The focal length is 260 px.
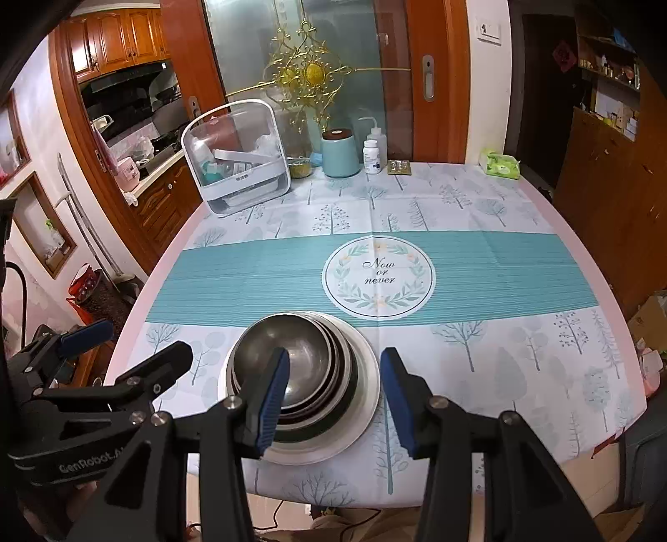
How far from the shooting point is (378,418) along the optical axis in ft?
0.96

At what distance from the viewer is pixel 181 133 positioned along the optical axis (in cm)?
154.8

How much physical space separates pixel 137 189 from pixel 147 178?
6.34 inches

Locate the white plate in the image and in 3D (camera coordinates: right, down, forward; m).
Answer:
(367,392), at (0.042, 0.134, 0.304)

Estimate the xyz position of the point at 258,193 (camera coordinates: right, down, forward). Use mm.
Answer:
(-213, -263, 659)

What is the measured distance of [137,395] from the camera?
0.08 m

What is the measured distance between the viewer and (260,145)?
599mm

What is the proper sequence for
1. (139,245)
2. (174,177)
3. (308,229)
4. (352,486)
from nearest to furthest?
(352,486), (308,229), (139,245), (174,177)

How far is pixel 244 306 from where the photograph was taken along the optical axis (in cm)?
44.2

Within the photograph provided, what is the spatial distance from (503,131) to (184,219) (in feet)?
6.34

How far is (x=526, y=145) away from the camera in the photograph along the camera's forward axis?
7.286 feet

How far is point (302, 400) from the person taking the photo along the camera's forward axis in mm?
231

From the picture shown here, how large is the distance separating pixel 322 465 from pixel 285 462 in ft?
0.15

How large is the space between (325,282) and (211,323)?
224mm

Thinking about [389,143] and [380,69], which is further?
[389,143]

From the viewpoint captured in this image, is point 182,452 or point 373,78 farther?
point 373,78

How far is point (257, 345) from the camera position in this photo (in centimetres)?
27.6

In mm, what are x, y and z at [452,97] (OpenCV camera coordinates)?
(373, -598, 572)
